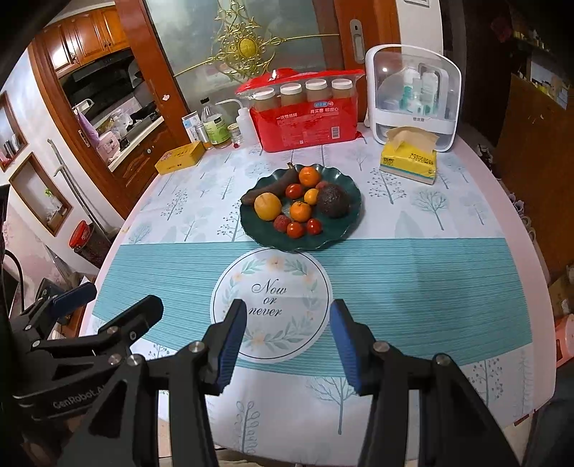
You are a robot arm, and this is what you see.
The z-distance from the camera to the dark green wavy plate at 340,230 is 36.8 cm.
The estimated distance from the spot at 121,265 to the dark green wavy plate at 340,230 is 54.7 cm.
The range from the camera to the spot at 202,234 is 45.3 cm.
The distance from the camera to the spot at 142,130 is 131.7 cm.
The spot at 290,346 sits 28.8 cm from the camera.
